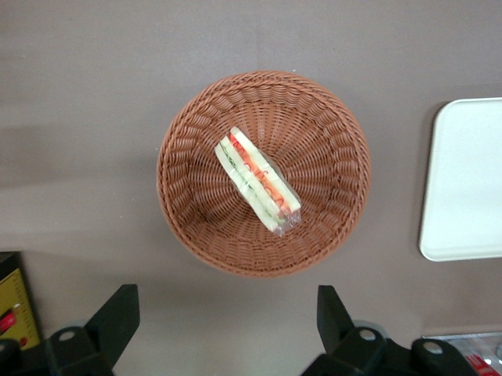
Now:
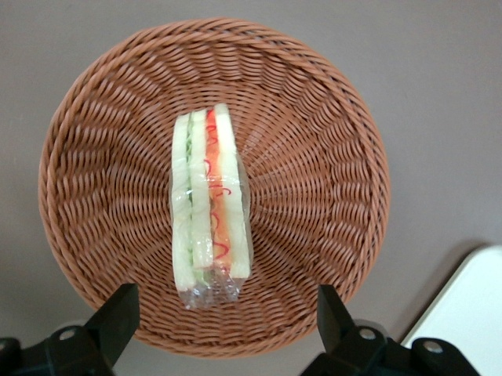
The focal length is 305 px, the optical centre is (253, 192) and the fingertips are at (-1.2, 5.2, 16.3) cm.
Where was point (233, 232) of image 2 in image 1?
[281, 190]
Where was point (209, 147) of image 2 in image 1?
[242, 155]
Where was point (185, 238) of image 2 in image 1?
[260, 206]
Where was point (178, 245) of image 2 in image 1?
[258, 211]
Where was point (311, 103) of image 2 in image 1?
[305, 104]
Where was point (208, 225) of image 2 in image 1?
[266, 194]
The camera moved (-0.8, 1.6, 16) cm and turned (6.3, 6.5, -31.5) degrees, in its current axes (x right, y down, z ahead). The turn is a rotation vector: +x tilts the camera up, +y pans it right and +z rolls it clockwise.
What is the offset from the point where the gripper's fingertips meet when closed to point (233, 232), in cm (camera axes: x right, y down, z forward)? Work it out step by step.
Same point in image 1: (281, 190)
Lens distortion: small
Corrected for the turn = (281, 190) rotated by (-6.3, -6.5, 31.5) degrees = (236, 228)
Disparity in y = 228 - 232 = -4 px, too small to triangulate
Estimated depth: about 19.9 cm
Right of the camera = (x - centre x) * depth / focal length = (233 - 253) * 19.9 / 305 = -1.3 cm
Down from the camera = (y - centre y) * depth / focal length = (232 - 192) * 19.9 / 305 = 2.6 cm
From the fingertips = (right, down, depth) - fingertips = (-1.3, 2.6, 19.9) - (-1.2, 5.2, 16.3) = (-0.1, -2.6, 3.6) cm
Between the fingers? no
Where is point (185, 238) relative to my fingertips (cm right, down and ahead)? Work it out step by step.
Same point in image 1: (260, 206)
Lens distortion: small
Corrected for the turn = (260, 206) rotated by (-6.3, -6.5, 31.5) degrees = (209, 231)
Disparity in x = 209 - 185 = 24 px
Pixels from centre = 209 - 253 = -44 px
Depth = (focal length * move right - pixels from centre * move ahead) / disparity = (305 * (-0.8) - (-44) * 16) / 24 = (-244 - (-704)) / 24 = 460 / 24 = 19.2 cm
Right of the camera = (x - centre x) * depth / focal length = (185 - 253) * 19.2 / 305 = -4.3 cm
Down from the camera = (y - centre y) * depth / focal length = (238 - 192) * 19.2 / 305 = 2.9 cm
From the fingertips = (right, down, depth) - fingertips = (-4.3, 2.9, 19.2) - (-1.2, 5.2, 16.3) = (-3.1, -2.3, 2.9) cm
Between the fingers? no
